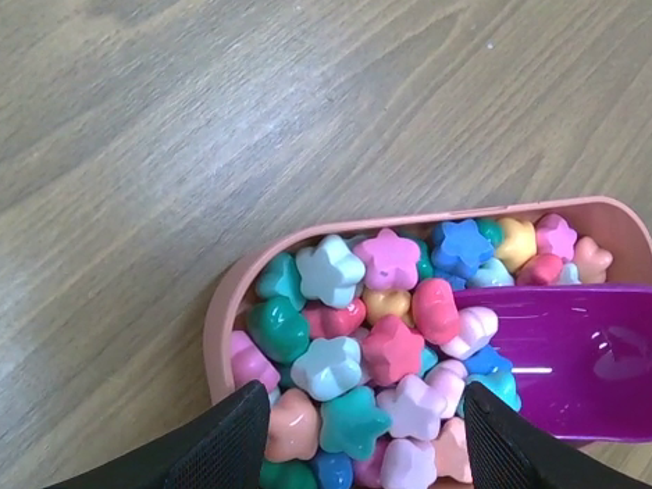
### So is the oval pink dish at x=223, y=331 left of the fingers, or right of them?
left

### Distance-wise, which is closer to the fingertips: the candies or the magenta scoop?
the candies

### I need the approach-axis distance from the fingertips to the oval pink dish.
0.8 inches

